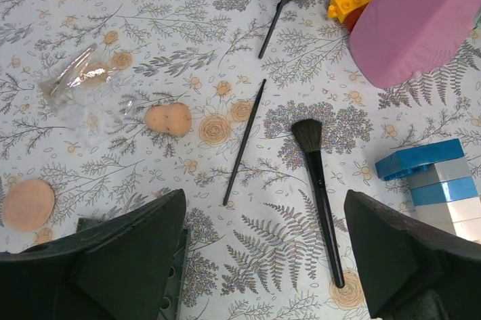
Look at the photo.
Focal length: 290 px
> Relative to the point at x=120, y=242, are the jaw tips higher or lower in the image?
Higher.
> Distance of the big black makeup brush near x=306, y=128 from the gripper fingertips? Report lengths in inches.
8.0 inches.
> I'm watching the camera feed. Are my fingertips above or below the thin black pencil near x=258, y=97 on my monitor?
Below.
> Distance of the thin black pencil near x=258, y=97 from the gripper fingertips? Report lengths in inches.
9.2 inches.
